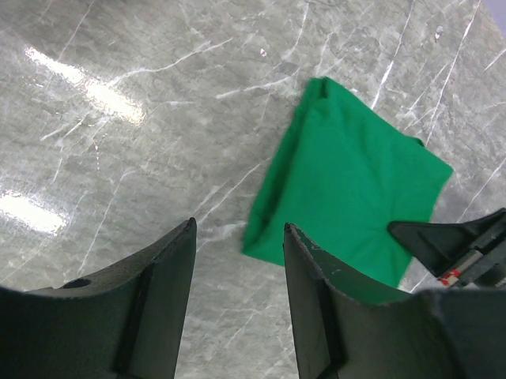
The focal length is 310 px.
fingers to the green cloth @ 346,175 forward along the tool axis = 15cm
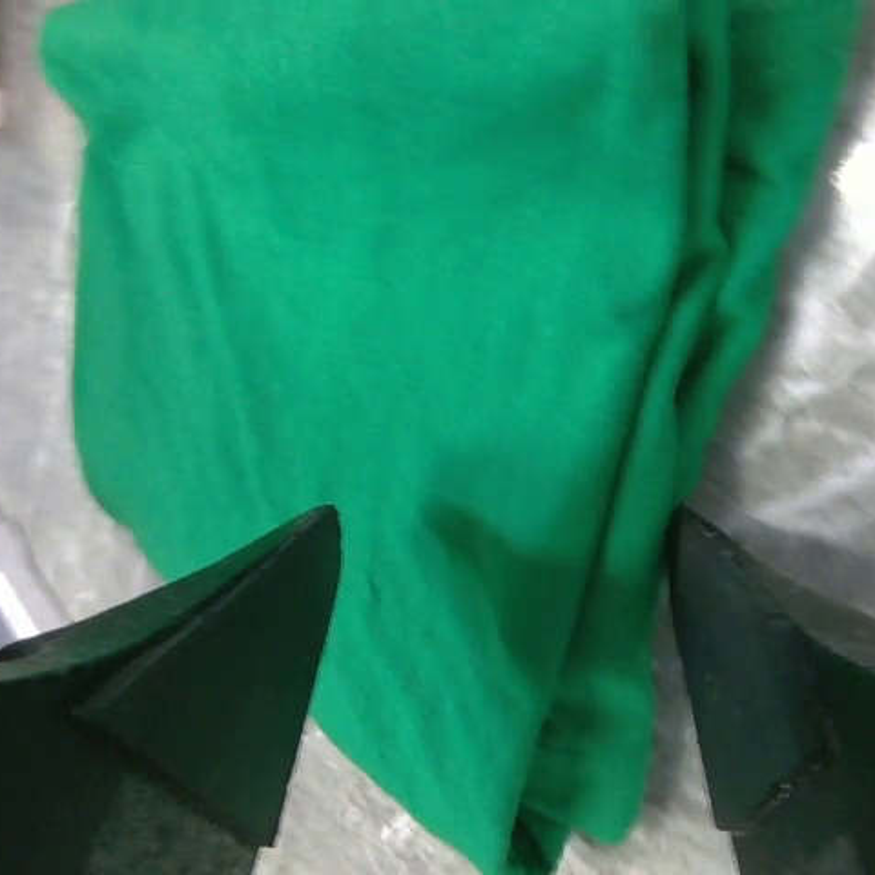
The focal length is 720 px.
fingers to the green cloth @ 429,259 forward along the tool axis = 4cm
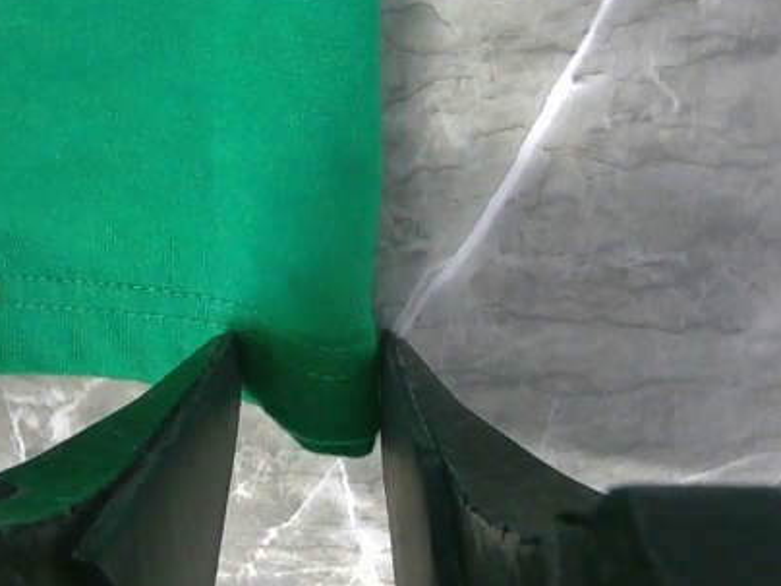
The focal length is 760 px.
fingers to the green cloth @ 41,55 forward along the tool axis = 3cm
